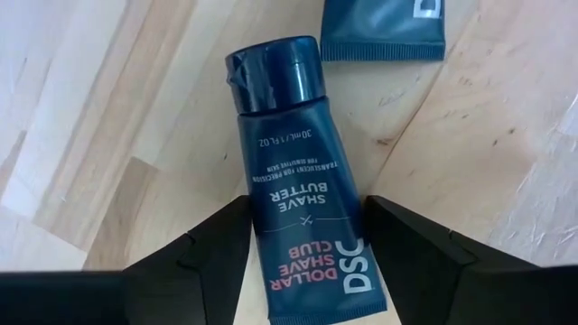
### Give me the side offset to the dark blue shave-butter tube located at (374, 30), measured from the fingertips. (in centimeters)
right 1.5 centimeters

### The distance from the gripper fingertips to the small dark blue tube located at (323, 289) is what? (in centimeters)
2.9 centimeters

